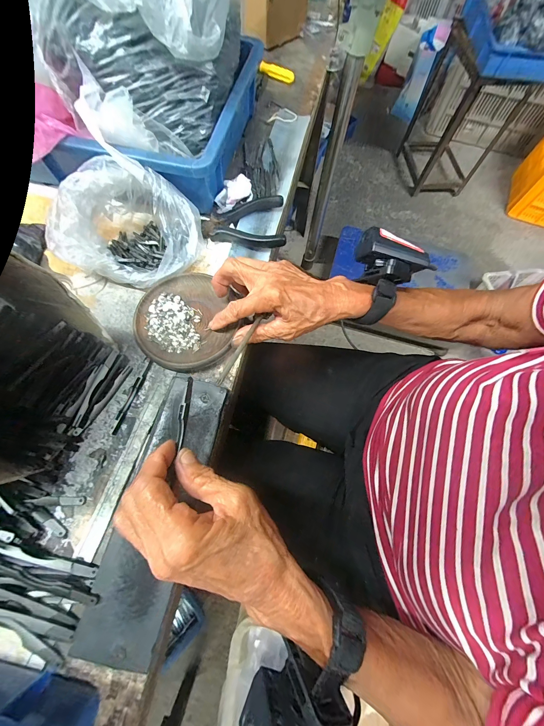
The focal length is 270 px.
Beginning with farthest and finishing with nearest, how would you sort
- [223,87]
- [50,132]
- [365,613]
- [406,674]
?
[223,87], [50,132], [365,613], [406,674]

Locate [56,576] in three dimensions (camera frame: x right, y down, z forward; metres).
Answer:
(-0.164, 0.162, 0.207)

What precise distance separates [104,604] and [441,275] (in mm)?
1184

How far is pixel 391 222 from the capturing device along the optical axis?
131.5 cm

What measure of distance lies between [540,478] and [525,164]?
5.656 feet

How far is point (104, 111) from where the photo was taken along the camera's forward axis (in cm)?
28.4

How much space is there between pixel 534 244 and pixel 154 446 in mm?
1699

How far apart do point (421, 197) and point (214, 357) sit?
4.918 ft

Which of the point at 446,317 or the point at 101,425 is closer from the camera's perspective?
the point at 101,425

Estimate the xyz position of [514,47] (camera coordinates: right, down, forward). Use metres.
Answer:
(0.698, -0.909, 0.785)

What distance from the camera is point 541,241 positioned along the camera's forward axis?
1.213 m

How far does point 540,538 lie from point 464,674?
0.128m

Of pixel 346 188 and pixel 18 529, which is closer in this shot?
pixel 18 529

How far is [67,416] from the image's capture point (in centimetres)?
25.0

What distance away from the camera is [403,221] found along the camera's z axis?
1.300 metres

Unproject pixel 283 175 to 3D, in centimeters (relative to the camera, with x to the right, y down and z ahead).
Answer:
(1.6, -26.9, 39.1)

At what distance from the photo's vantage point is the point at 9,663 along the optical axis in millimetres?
197

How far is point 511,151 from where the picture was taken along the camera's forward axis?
1.425 m

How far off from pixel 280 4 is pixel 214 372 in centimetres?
68.0

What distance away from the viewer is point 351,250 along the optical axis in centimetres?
102.9

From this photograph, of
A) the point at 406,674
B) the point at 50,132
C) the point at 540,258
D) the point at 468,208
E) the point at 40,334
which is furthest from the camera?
the point at 468,208

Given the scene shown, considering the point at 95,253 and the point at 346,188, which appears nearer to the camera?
the point at 95,253

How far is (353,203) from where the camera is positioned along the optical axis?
1292mm
